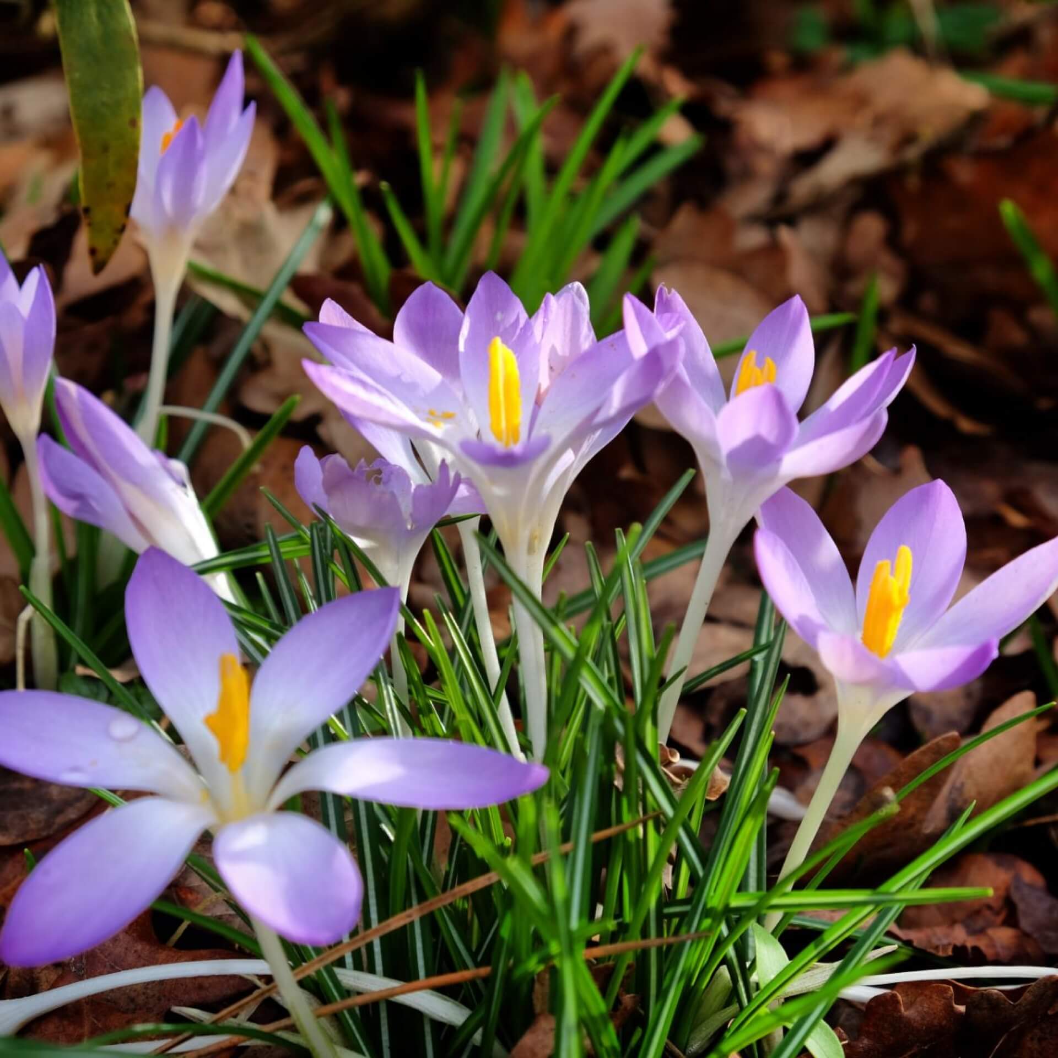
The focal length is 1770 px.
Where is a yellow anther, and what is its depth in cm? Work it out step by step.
Location: (232, 713)
Edge pixels: (232, 654), (232, 771)
Size in pixels = 771 - 654 = 117 px
Real size ≈ 1.7 cm
Depth = focal length · real size / size in pixels = 1770 · 1.7 / 117 = 25.7 cm
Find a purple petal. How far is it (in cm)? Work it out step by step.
Location: (413, 775)
Edge pixels: (288, 772), (546, 777)
Size in pixels = √((546 - 288)² + (777 - 772)²) = 258 px
Real size ≈ 3.6 cm
Depth = focal length · real size / size in pixels = 1770 · 3.6 / 258 = 24.7 cm
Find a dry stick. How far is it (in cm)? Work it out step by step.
Location: (401, 922)
Edge pixels: (151, 1053), (659, 811)
Size in pixels = √((659 - 151)² + (1053 - 811)²) = 563 px
Real size ≈ 9.1 cm
Depth = focal length · real size / size in pixels = 1770 · 9.1 / 563 = 28.6 cm
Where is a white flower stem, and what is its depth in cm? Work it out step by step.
Location: (40, 576)
Edge pixels: (32, 436), (47, 690)
Size in pixels = √((47 - 32)² + (690 - 436)²) = 254 px
Real size ≈ 5.6 cm
Depth = focal length · real size / size in pixels = 1770 · 5.6 / 254 = 39.0 cm
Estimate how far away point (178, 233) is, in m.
0.410
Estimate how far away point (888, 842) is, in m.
0.377
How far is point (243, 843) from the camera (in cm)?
24.4
